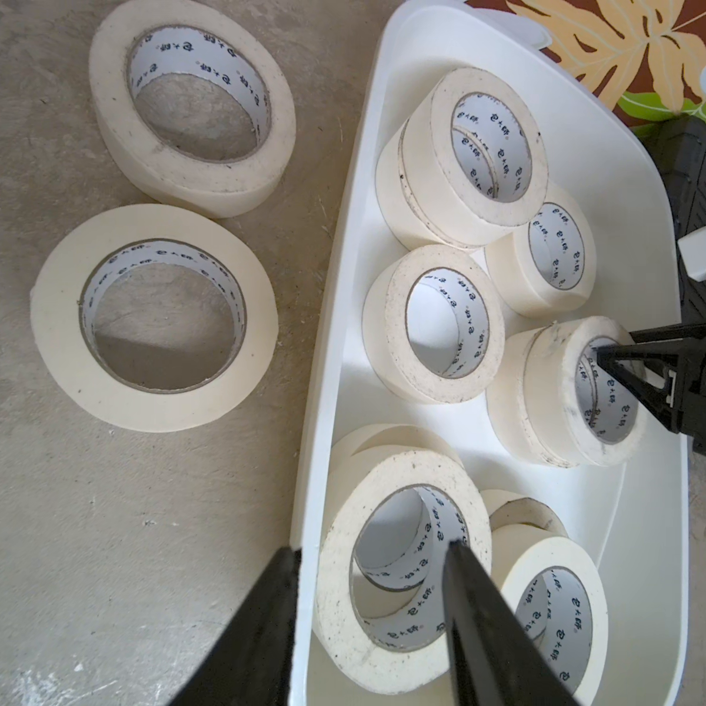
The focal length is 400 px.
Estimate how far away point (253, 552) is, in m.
0.251
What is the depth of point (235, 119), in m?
0.281
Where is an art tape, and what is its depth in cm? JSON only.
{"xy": [439, 268], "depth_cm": 30.3}
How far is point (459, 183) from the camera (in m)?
0.274
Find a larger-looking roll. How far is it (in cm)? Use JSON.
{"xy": [439, 145], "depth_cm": 26.9}
